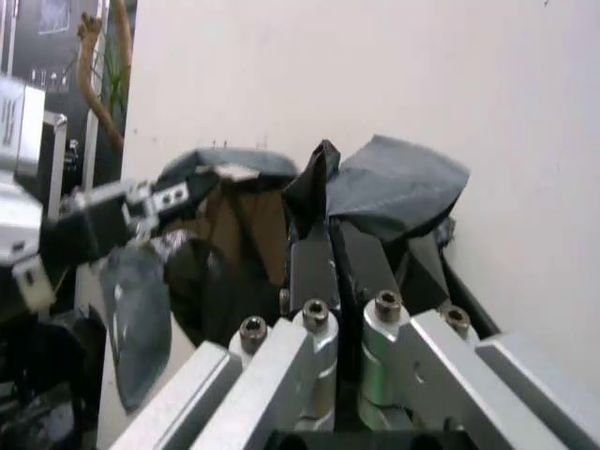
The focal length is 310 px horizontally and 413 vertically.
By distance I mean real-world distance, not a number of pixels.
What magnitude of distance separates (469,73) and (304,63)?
0.292m

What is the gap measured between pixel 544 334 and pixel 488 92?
0.278 metres

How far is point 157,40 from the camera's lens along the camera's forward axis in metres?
0.759

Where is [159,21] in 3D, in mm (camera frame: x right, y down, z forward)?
(-341, -391, 759)

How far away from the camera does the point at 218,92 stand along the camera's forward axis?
26.83 inches

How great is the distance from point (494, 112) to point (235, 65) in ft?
1.639

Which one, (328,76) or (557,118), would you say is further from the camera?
(328,76)

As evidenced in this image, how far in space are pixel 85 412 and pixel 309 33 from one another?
0.890 meters

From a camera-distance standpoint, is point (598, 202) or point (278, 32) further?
point (278, 32)

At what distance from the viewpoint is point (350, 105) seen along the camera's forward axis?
1.834 feet

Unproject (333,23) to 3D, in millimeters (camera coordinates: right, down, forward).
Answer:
(71, -293, 577)

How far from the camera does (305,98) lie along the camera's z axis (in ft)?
1.957

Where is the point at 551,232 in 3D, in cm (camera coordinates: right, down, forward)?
(36.3, 0.4, 42.8)

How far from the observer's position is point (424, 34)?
20.02 inches

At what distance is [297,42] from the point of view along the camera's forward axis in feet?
1.991

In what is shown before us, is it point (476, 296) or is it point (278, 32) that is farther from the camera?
point (278, 32)

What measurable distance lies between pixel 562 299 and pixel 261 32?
0.628m

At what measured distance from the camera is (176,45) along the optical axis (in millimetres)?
735

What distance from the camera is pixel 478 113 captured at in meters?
0.472

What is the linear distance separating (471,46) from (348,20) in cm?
21.3

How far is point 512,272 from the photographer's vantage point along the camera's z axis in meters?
0.445
